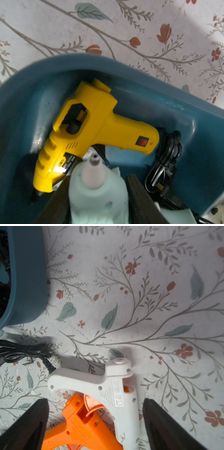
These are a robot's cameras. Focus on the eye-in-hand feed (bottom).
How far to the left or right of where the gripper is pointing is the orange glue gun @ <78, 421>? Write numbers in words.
Left: twenty-three millimetres.
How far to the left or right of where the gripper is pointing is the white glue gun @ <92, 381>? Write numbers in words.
Left: five millimetres.
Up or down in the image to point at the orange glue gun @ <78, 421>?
Down.
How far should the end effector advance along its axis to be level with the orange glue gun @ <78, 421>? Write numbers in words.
Thirty-five millimetres.
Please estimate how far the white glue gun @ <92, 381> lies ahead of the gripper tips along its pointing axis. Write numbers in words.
Fifty-one millimetres.
